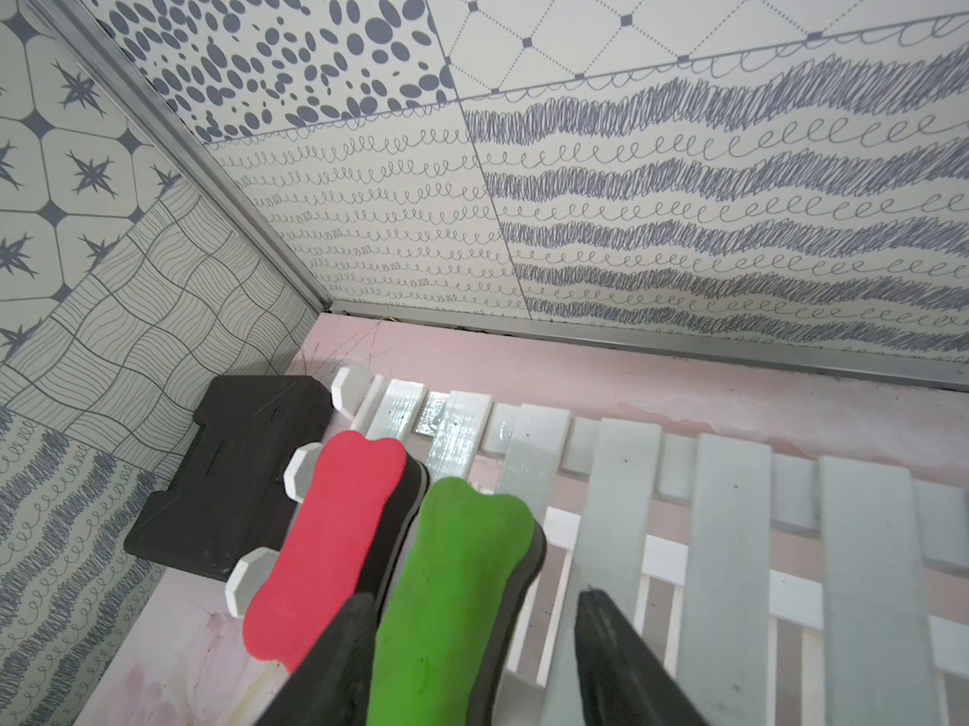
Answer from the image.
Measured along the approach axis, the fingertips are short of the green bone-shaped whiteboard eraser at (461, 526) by 0.031 metres.
